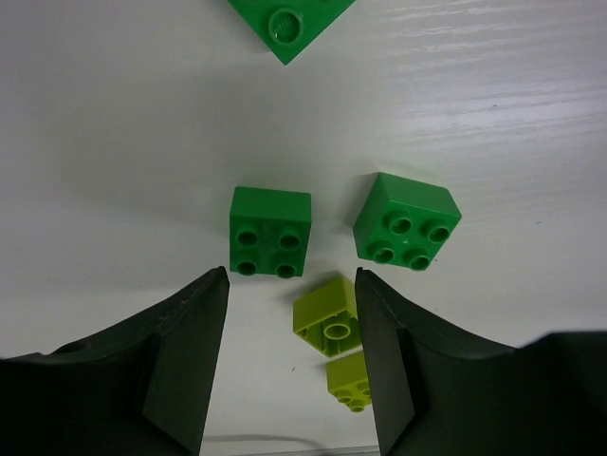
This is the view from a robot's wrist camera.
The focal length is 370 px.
After rotating the image 180 degrees, would the small lime brick near <348, 383> be shown higher than the green brick near <272, 231>?
Answer:
yes
Would the green brick near <272, 231> need a longer hook than the small lime brick near <348, 383> to pull it in to the camera?
Answer:
no
